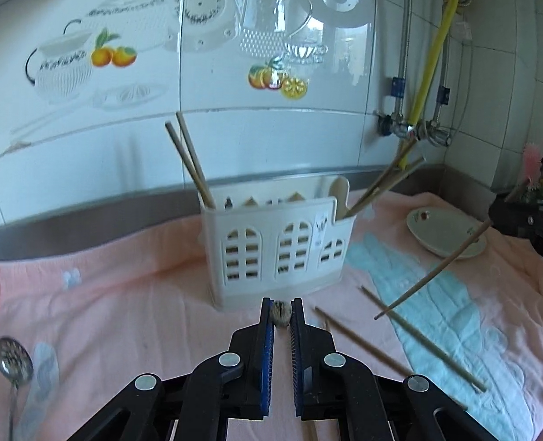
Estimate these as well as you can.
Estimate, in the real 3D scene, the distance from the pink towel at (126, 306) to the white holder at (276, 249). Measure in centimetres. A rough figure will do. 22 cm
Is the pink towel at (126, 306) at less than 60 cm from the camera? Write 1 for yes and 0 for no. 1
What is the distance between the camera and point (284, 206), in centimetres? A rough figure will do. 28 cm
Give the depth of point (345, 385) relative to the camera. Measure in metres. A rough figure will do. 0.06 m
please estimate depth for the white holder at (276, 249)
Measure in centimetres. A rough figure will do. 31 cm
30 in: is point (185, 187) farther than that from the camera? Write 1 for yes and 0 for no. 0
